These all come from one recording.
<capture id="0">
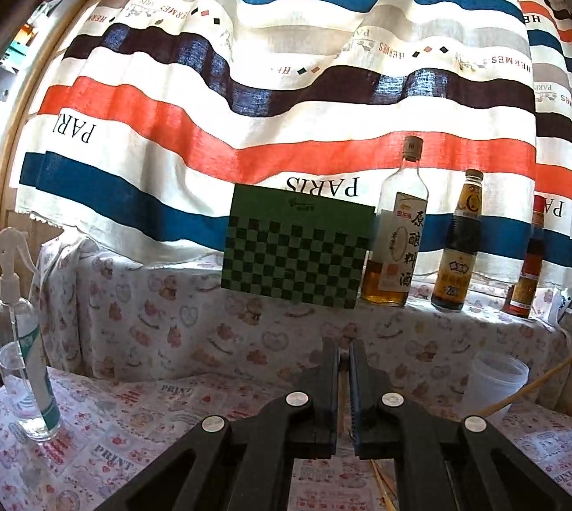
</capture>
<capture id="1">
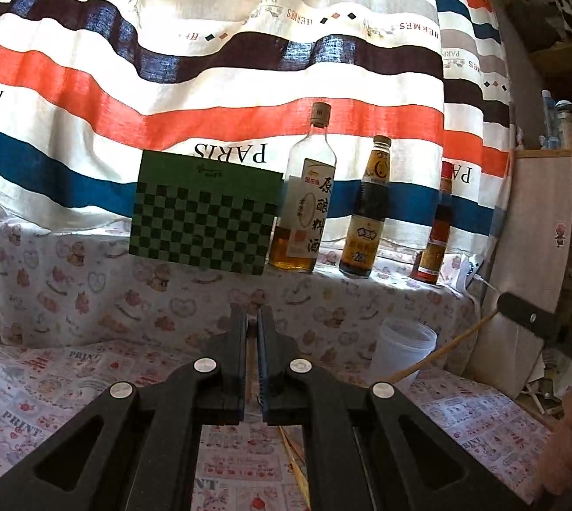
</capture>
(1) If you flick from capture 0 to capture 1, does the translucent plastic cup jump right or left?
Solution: Left.
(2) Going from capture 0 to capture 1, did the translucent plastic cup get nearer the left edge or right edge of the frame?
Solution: Left edge.
